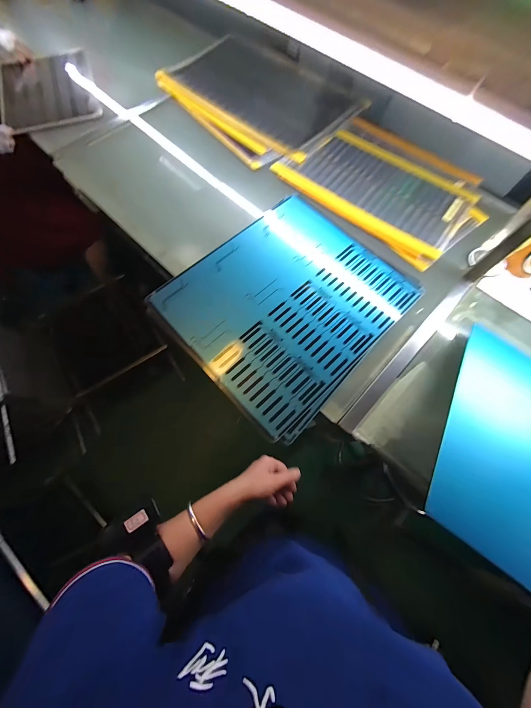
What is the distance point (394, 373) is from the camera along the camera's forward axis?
565mm

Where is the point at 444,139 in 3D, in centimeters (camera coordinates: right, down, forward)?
(78.9, -94.8, 115.7)

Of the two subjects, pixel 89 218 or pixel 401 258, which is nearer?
pixel 401 258

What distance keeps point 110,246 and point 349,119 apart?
1110mm

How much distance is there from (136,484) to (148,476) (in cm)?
6.2

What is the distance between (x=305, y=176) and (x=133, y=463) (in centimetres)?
136.4

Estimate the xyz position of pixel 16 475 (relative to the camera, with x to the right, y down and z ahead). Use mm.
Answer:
(-846, 412, 891)

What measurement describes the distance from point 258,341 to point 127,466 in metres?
1.057

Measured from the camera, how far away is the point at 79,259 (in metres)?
1.283

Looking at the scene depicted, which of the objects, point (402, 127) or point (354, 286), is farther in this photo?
point (402, 127)

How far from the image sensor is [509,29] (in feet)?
2.489

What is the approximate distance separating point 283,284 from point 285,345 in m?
0.155

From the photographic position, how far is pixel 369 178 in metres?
0.773

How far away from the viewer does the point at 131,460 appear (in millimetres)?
1238

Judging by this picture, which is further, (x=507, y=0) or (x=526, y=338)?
(x=507, y=0)

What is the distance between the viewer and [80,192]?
81.6 centimetres

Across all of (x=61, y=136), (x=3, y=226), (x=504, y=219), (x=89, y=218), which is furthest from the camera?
(x=89, y=218)

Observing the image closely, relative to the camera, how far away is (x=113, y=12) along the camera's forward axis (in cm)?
128.2

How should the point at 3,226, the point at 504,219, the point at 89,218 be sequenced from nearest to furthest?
1. the point at 504,219
2. the point at 3,226
3. the point at 89,218

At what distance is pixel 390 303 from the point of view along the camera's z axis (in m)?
0.633

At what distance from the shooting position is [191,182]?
129.5cm

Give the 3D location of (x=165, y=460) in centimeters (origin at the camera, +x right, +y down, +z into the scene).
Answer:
(-51.6, 55.1, 135.7)

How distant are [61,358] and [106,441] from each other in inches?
15.97
